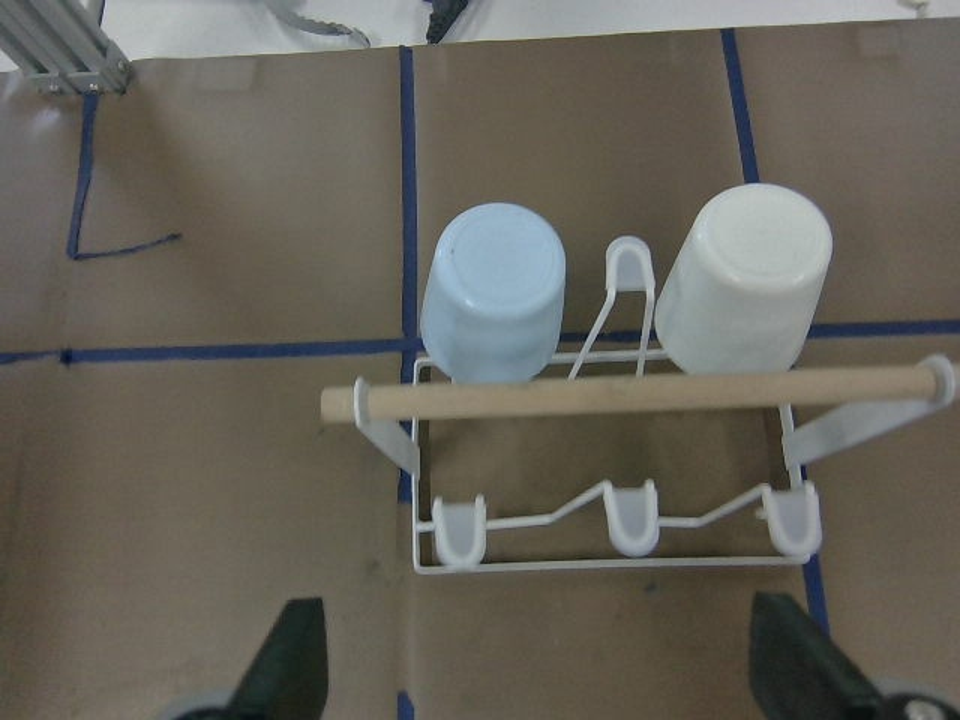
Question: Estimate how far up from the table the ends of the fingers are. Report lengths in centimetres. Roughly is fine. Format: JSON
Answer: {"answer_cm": 26}

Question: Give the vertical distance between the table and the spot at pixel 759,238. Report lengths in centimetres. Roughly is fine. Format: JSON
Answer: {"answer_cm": 15}

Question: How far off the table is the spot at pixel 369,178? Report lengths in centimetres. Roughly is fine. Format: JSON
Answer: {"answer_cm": 0}

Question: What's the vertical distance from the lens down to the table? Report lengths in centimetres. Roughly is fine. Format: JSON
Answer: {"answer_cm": 43}

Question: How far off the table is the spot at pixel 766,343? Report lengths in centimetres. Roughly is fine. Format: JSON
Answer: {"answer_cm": 11}

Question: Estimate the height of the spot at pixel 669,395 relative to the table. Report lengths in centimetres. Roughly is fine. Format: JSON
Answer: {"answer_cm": 17}

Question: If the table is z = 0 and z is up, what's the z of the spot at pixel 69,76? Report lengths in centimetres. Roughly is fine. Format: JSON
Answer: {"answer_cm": 3}

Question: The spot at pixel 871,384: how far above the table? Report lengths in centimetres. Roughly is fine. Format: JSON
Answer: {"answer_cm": 16}

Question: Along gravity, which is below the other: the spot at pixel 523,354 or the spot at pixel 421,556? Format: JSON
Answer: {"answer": "spot at pixel 421,556"}

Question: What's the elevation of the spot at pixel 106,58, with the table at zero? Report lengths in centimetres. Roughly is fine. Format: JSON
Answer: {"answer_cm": 3}

